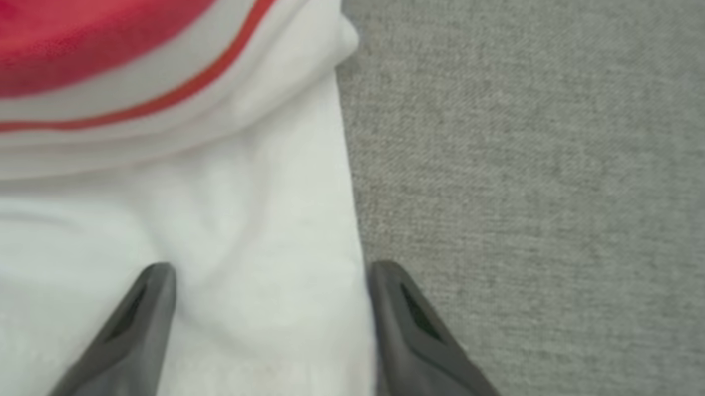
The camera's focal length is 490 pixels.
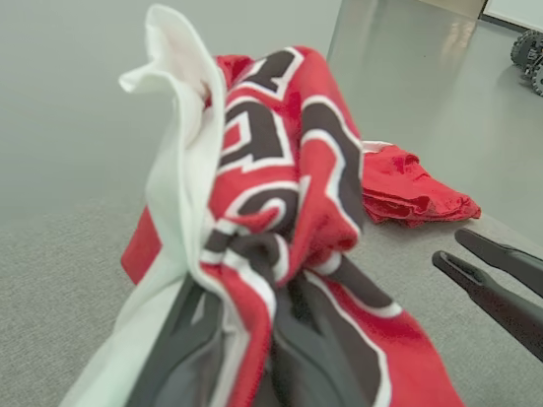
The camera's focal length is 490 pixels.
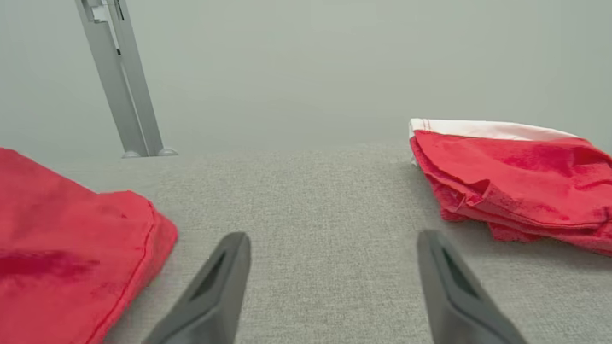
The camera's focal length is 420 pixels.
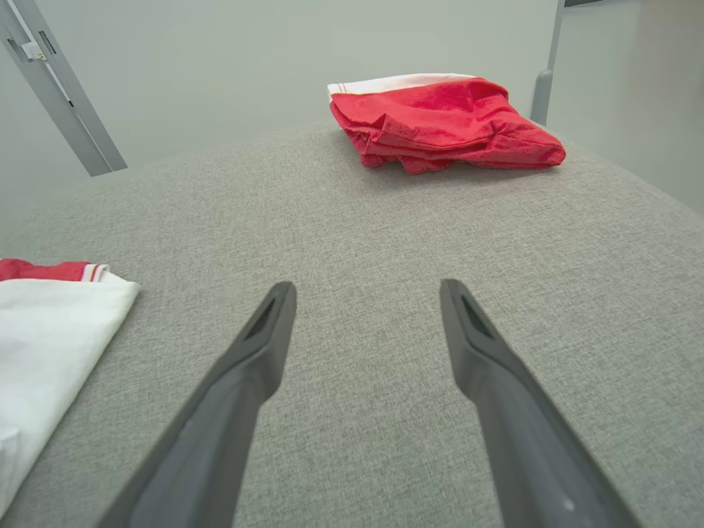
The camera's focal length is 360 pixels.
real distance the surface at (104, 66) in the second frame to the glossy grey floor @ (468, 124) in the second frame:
1.727 m.
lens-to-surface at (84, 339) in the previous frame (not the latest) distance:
0.208 m.
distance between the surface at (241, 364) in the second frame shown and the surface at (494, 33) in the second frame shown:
4.095 m.
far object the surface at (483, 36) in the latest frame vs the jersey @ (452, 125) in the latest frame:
The surface at (483, 36) in the latest frame.
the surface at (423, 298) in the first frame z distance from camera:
0.094 m.
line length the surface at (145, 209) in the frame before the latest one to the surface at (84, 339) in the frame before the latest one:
0.099 m.
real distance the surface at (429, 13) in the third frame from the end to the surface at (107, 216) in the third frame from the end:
3.840 m.
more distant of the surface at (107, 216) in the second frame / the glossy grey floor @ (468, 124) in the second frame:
The glossy grey floor @ (468, 124) in the second frame.
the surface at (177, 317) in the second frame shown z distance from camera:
0.080 m.
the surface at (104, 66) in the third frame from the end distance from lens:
0.771 m.
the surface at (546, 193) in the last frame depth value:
0.262 m.
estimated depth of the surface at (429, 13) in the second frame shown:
3.770 m.
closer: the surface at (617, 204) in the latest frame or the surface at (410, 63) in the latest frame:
The surface at (617, 204) in the latest frame.
